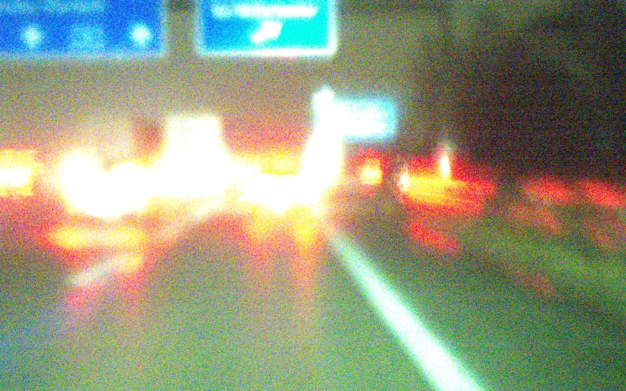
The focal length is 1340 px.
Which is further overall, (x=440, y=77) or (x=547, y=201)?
(x=440, y=77)

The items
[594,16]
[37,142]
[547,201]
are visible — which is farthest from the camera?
[37,142]

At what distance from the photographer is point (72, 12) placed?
4580 cm

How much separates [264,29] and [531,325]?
33.8m

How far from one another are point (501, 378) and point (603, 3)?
28.9 meters

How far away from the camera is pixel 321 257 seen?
1825 inches

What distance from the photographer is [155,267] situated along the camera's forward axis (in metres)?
46.4

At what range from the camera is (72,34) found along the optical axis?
150 ft

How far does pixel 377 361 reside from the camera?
1036cm

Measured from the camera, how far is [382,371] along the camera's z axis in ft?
32.7

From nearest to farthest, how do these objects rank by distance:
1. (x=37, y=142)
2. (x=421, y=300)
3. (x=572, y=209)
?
(x=421, y=300)
(x=572, y=209)
(x=37, y=142)

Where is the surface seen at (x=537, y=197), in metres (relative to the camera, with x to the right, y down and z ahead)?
(4.50, 0.03, 26.88)

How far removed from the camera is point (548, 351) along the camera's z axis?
11.6 metres

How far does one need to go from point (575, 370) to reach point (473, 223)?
20280 mm

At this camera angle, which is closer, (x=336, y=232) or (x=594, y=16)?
(x=594, y=16)

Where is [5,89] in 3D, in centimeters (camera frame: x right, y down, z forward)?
(-1057, -362, 4577)

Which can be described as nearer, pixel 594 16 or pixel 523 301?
pixel 523 301

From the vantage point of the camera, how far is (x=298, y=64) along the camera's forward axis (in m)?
46.0

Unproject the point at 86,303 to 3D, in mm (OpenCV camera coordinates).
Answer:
(-7875, 3740, 46288)

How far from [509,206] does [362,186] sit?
17.9m

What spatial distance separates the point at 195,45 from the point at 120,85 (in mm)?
2959

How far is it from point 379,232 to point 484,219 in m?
16.6

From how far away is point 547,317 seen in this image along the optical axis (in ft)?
44.8
